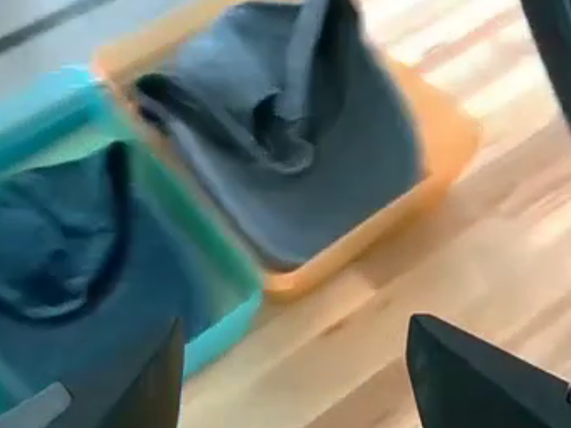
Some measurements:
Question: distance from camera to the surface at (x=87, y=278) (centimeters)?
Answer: 37.8 centimeters

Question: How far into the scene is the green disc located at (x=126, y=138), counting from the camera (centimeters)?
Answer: Not in this picture

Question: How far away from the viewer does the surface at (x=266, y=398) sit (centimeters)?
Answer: 35.9 centimeters

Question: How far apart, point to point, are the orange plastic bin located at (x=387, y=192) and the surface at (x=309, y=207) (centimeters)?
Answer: 5.9 centimeters

